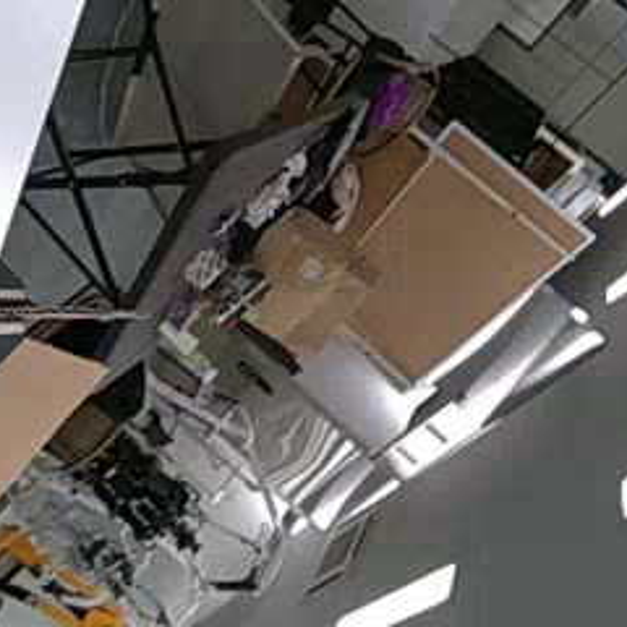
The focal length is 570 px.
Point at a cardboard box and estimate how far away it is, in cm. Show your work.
Position in the image: (322, 278)
Edge pixels: (260, 329), (340, 238)
Size in the image = √((340 − 260)² + (329 − 238)²) = 121 px
Real size ≈ 36.5 cm
Distance from the camera = focal length × real size / size in the image = 570 × 36.5 / 121 = 171.9 cm
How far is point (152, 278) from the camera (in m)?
1.117
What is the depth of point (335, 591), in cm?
472.4
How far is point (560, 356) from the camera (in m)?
3.865
